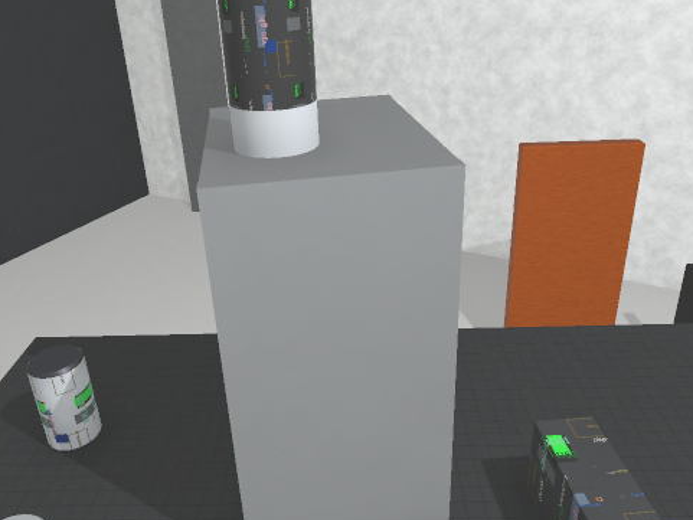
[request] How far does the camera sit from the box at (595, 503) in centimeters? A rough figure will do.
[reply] 58 centimetres.
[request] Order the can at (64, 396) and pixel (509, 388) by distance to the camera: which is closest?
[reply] The can at (64, 396).
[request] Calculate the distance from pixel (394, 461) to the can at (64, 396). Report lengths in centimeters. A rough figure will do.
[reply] 42 centimetres.
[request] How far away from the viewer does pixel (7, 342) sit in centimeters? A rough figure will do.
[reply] 246 centimetres.
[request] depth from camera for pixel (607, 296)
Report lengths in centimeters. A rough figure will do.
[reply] 210 centimetres.
